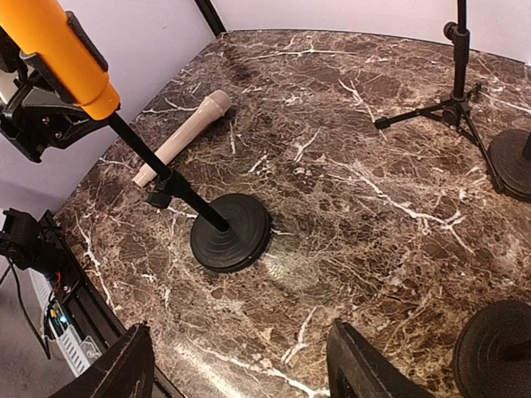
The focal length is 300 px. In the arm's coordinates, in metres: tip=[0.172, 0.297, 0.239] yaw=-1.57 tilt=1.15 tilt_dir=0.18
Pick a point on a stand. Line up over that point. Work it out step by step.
Stand: at (453, 108)
Where the gripper would land: (327, 368)
Error right in the image ≈ 0.216 m
Error up in the image ≈ 0.245 m
Image right, in the arm's axes = (cos(yaw), sin(yaw)) = (cos(-1.57), sin(-1.57)) = (0.001, -1.000)
Image up, in the arm's axes = (-sin(yaw), cos(yaw)) = (1.000, 0.001)
Move = error right × image right + error up × image up = 0.216 × (0.001, -1.000) + 0.245 × (1.000, 0.001) = (0.245, -0.216) m
New position = tip + move = (0.172, 0.297) + (0.245, -0.216) = (0.417, 0.081) m
Length of the move = √(0.245² + (-0.216)²) = 0.327 m
Lined up already (within 0.02 m)? 0.327 ≥ 0.02, so no
